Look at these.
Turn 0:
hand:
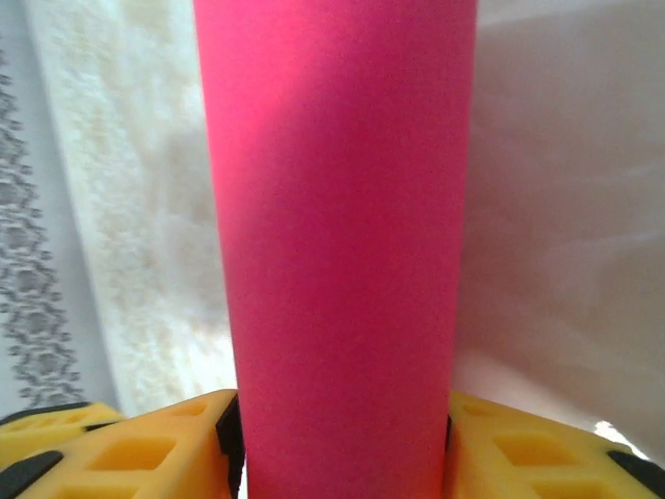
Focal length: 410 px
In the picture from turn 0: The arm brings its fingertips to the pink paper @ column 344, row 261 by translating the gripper 1 mm to the right, 45 mm up and 15 mm back.
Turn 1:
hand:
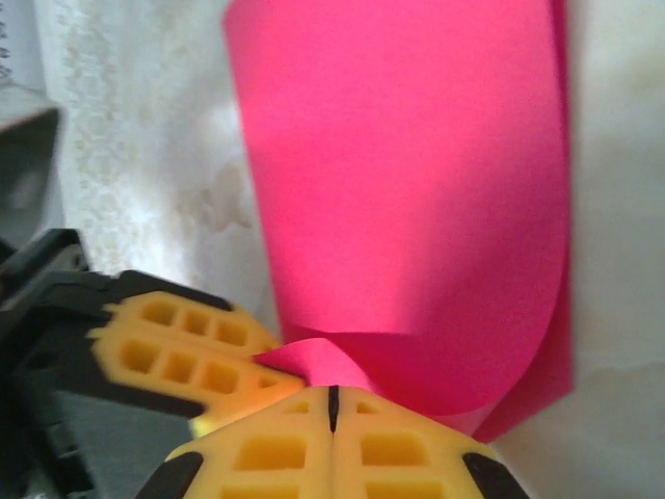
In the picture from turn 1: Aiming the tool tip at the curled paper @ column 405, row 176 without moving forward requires 17 mm to the right and 47 mm up.
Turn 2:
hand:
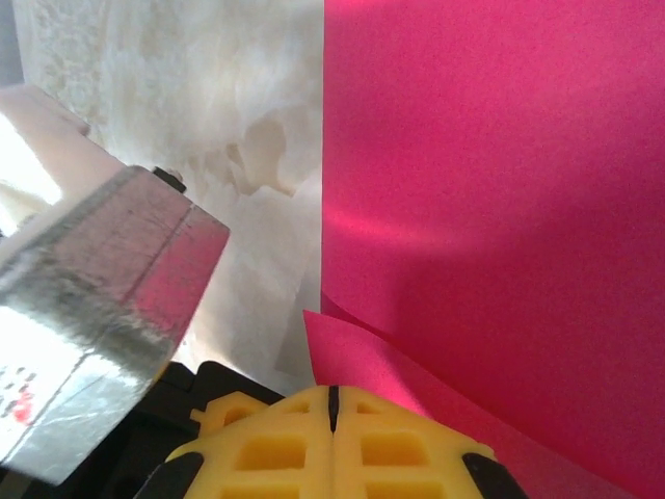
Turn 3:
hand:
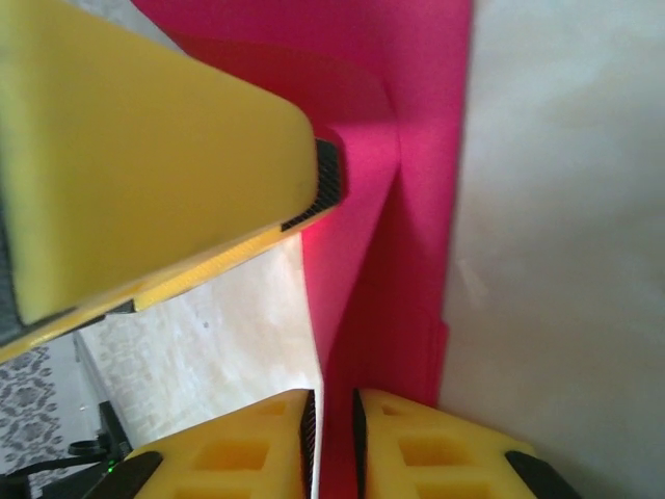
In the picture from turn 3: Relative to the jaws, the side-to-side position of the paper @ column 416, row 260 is 16 mm to the right.
